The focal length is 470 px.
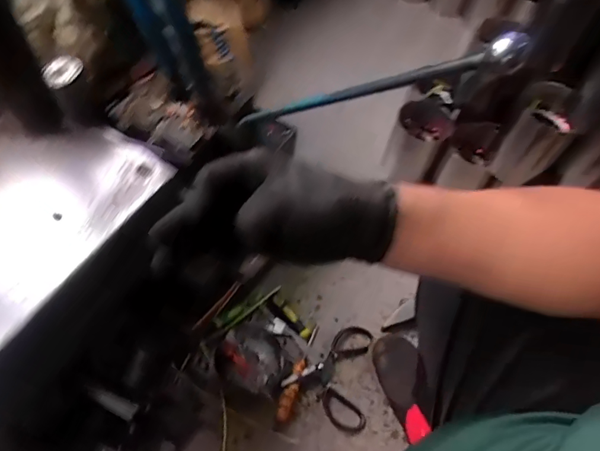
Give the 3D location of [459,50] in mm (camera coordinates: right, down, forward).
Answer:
(527, -580, 1558)

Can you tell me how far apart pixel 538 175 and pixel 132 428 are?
0.867 meters

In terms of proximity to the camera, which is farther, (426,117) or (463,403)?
(426,117)

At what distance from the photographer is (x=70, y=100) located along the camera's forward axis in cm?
54.6

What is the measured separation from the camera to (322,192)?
1.128 ft

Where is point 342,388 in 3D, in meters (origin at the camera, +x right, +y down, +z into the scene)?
(0.078, 0.296, 0.853)

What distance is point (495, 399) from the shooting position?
0.445m

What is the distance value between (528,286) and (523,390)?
117 mm

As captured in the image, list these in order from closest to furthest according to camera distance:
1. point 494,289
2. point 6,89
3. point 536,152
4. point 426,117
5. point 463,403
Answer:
point 494,289 → point 463,403 → point 6,89 → point 536,152 → point 426,117

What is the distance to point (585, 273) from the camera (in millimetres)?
385

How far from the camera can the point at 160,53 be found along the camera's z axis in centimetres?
64.3

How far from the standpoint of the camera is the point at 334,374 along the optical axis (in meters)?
0.862

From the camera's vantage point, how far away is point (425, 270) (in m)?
0.387

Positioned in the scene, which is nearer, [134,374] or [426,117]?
[134,374]

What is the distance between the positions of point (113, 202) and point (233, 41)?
75.7 cm

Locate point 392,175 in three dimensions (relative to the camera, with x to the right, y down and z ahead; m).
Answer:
(0.230, -0.123, 1.173)

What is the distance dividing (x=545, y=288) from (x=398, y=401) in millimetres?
512

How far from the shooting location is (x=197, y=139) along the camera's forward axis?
0.669m

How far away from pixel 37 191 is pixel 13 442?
15.33 inches

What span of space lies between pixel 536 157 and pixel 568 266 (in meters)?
0.565

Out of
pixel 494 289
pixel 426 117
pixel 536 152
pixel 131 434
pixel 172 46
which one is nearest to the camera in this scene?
pixel 494 289

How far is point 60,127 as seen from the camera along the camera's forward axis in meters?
0.533

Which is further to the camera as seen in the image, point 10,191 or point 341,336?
point 341,336
